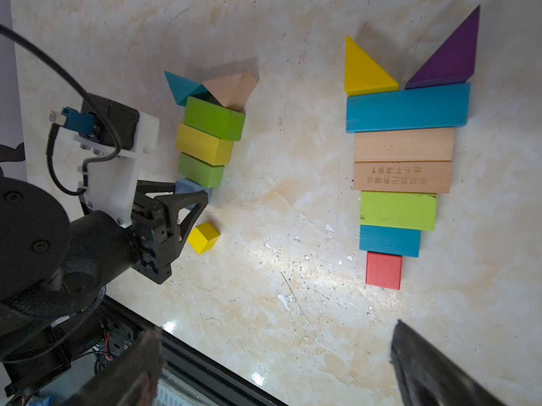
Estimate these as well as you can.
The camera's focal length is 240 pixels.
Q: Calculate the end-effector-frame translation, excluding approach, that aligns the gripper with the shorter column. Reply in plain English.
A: Needs 0.086 m left and 0.025 m up to point at the shorter column.
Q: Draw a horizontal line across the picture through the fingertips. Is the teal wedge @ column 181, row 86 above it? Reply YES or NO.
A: YES.
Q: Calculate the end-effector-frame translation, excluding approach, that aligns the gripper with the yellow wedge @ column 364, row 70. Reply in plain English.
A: Needs 0.069 m right and 0.094 m up to point at the yellow wedge @ column 364, row 70.
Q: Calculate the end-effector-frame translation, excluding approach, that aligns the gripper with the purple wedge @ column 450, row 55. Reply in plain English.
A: Needs 0.122 m right and 0.102 m up to point at the purple wedge @ column 450, row 55.
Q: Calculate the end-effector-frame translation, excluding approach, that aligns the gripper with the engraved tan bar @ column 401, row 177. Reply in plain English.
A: Needs 0.106 m right and 0.017 m up to point at the engraved tan bar @ column 401, row 177.
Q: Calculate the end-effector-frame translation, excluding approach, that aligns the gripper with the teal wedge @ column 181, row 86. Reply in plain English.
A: Needs 0.112 m left and 0.080 m up to point at the teal wedge @ column 181, row 86.
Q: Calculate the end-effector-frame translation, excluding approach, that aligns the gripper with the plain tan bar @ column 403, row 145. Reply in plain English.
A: Needs 0.106 m right and 0.041 m up to point at the plain tan bar @ column 403, row 145.
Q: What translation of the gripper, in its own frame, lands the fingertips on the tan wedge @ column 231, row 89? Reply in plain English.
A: The TCP reaches the tan wedge @ column 231, row 89 after a tool-frame translation of 0.051 m left, 0.079 m up and 0.213 m forward.
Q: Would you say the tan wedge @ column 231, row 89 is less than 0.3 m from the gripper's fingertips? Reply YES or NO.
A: YES.
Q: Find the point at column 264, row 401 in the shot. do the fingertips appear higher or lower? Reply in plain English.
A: The fingertips are higher in the shot.
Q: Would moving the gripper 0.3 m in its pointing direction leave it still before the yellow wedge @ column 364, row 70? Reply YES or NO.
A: NO.
